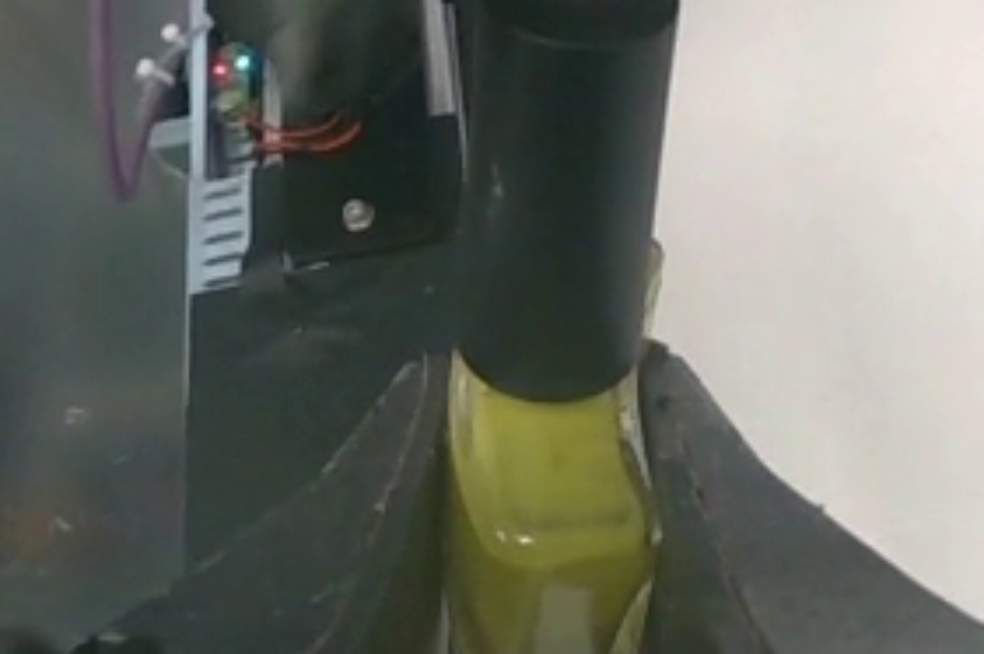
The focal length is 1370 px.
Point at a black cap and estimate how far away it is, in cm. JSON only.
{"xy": [579, 15], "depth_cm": 10.0}
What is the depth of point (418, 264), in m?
0.586
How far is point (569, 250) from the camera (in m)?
0.107
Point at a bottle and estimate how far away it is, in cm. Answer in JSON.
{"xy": [548, 533], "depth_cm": 10.9}
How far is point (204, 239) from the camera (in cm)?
61.3
